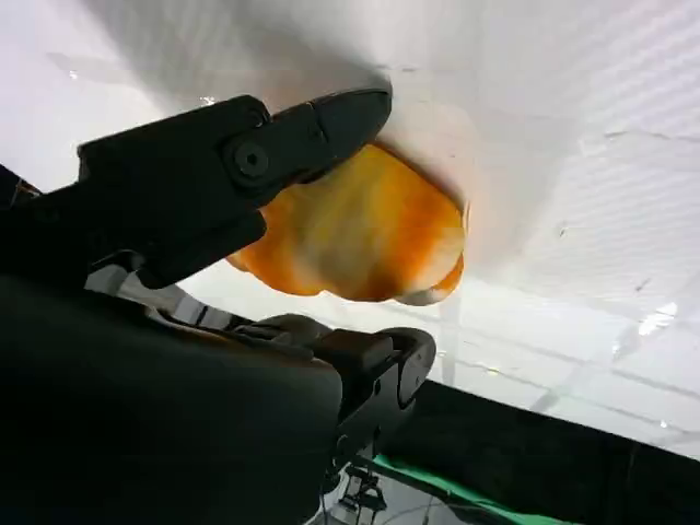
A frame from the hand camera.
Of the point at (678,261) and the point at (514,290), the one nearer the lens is the point at (678,261).
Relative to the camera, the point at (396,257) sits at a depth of 13.8 centimetres.
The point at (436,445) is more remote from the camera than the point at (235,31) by 49.9 centimetres.
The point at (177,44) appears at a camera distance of 14.1 centimetres.
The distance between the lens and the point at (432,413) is 63.9 centimetres.
